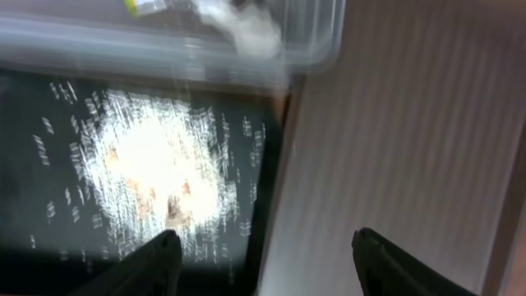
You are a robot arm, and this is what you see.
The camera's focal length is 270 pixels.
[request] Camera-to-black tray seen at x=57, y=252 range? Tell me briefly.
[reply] The black tray is at a depth of 25.1cm.
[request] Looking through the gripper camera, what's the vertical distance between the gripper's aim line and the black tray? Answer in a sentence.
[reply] To line the gripper up with the black tray in its own frame, it must move 12.7cm down.
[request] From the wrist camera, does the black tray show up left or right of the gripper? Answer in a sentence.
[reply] In this image, the black tray sits on the gripper's left.
